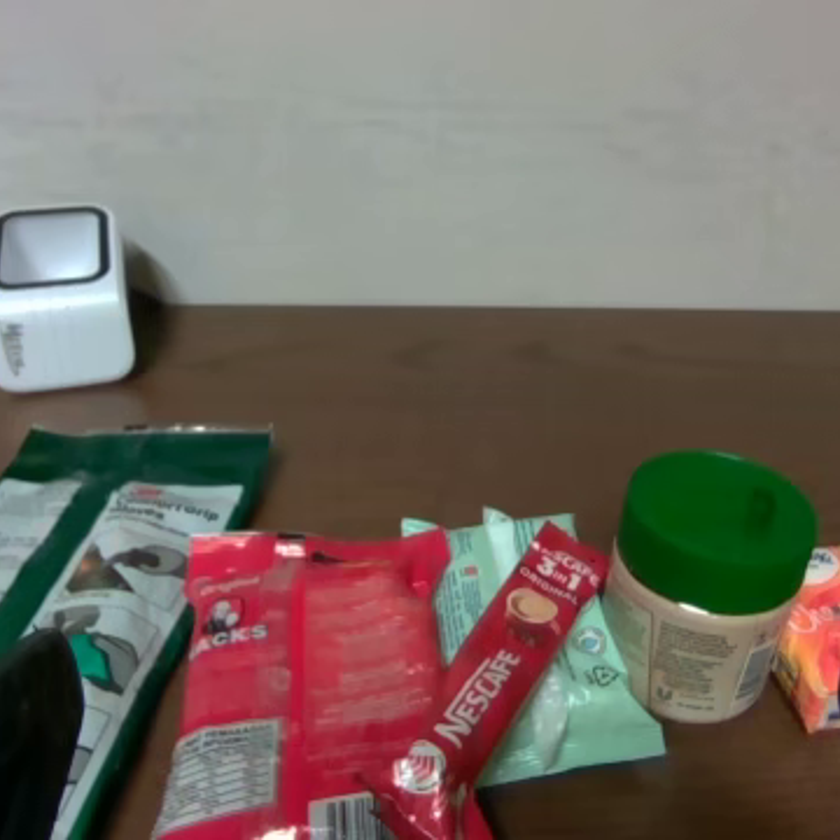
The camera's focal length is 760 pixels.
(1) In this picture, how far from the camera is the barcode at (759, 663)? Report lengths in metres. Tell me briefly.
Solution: 0.269 metres from the camera.
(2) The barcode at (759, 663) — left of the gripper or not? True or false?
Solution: False.
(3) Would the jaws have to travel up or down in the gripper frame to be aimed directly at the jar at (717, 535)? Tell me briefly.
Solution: Move the gripper down.
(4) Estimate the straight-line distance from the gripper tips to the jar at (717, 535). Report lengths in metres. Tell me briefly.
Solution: 0.179 metres from the fingertips.
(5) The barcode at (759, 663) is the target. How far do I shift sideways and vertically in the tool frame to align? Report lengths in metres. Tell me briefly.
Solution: Go 0.110 metres right and 0.121 metres down.
